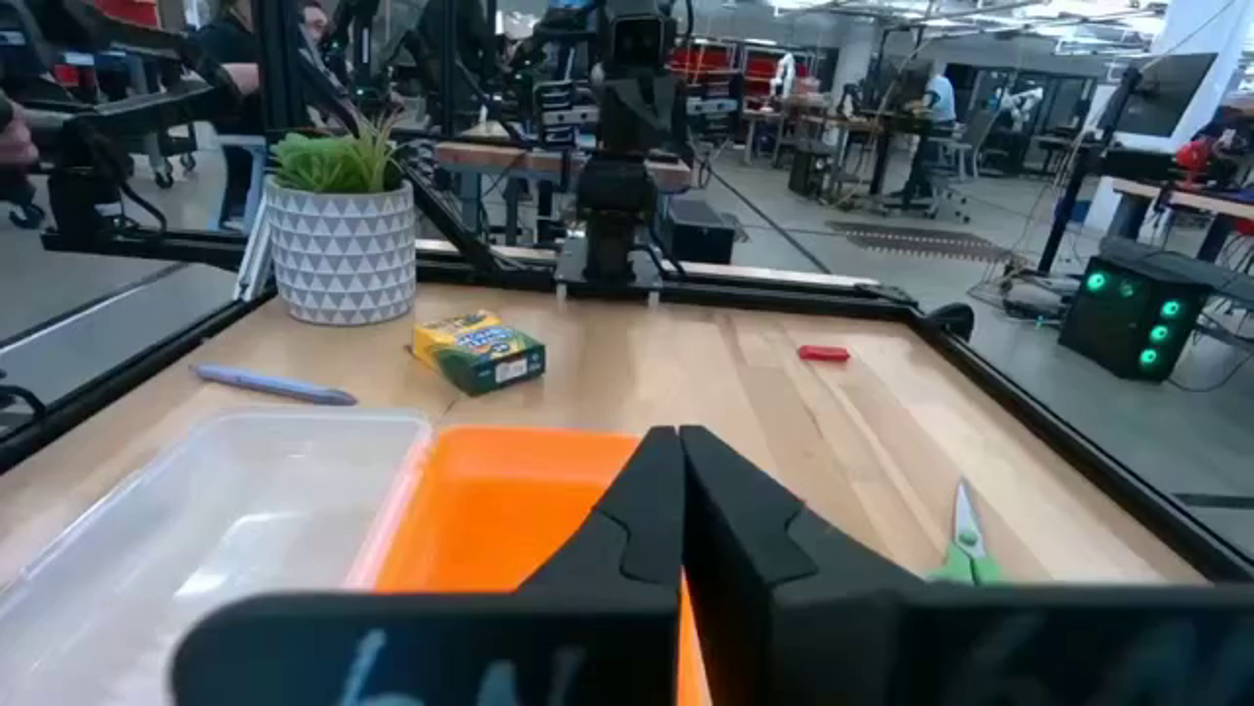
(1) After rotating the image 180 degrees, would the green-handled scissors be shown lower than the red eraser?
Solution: no
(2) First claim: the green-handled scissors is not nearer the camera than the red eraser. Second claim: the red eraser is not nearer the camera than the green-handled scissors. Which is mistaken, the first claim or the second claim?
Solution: the first claim
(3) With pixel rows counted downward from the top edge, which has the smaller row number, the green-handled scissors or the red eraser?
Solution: the red eraser
